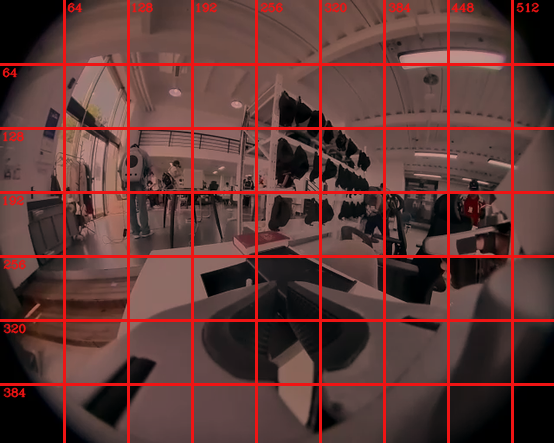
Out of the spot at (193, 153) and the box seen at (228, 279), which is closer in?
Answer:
box seen at (228, 279)
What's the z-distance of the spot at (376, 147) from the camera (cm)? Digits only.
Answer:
326
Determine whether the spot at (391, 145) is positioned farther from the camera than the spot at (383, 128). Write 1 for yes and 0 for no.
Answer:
1
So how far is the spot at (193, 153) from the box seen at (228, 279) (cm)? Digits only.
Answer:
585
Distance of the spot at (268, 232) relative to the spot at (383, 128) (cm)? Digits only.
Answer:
369
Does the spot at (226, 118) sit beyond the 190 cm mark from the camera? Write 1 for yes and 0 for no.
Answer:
1
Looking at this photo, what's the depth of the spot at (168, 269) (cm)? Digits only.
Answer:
33
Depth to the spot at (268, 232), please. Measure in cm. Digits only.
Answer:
67
